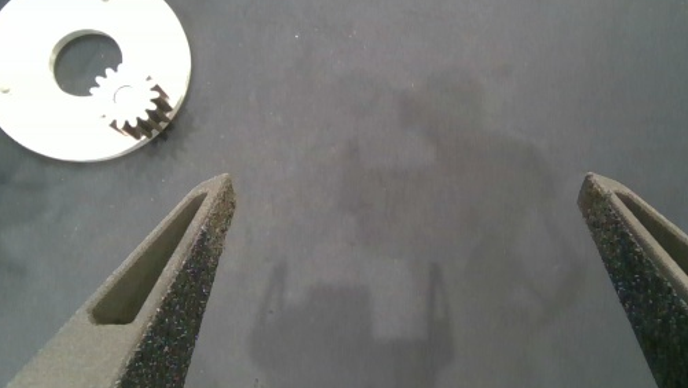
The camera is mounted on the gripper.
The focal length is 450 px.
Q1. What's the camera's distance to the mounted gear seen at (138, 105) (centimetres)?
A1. 29.8

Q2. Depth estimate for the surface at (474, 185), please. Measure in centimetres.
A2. 31.1

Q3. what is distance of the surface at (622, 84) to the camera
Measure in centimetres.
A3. 32.7

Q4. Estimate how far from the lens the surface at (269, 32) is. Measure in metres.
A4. 0.332

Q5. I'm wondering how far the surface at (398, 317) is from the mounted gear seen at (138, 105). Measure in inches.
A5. 8.7

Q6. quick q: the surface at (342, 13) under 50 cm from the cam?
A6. Yes.

